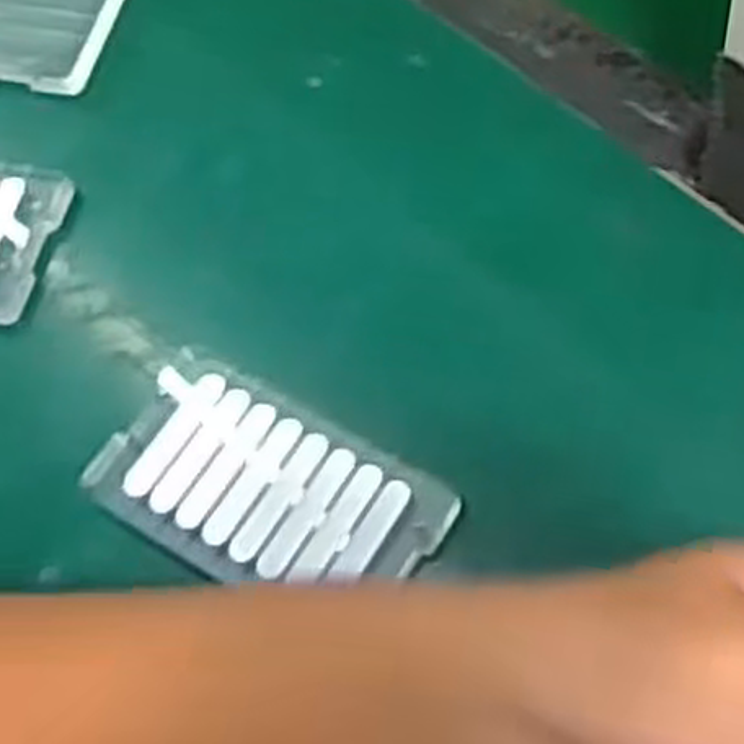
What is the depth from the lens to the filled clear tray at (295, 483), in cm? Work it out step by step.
Opposite edges: (137, 416), (422, 569)
Physical size parallel to the image plane ≈ 11.6 cm
Size in pixels = √((422 - 137)² + (569 - 416)²) = 323 px
Focal length ≈ 1250 px
Distance from the camera = focal length × physical size / size in pixels = 1250 × 11.6 / 323 = 44.9 cm
